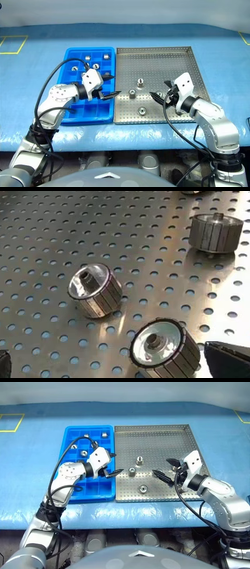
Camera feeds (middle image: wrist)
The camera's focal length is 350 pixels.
Prompt: Out of the spot at pixel (78,311) and the roller at (165,352), which one is the farther away?
Response: the spot at pixel (78,311)

Prompt: From the camera's viewpoint, is the spot at pixel (225,292) closer in than the spot at pixel (131,232)?
Response: yep

Prompt: Estimate how far the roller at (165,352) lies from the spot at pixel (145,242) in the physical scene.
Response: 5.7 inches

Prompt: Depth estimate for the spot at pixel (170,236), please.
Response: 13.0 inches

Prompt: From this vantage point, how far off is the spot at pixel (145,242)?
Response: 13.0 inches

Prompt: Is the spot at pixel (33,314) more distant from the camera than 5 inches?
Response: yep

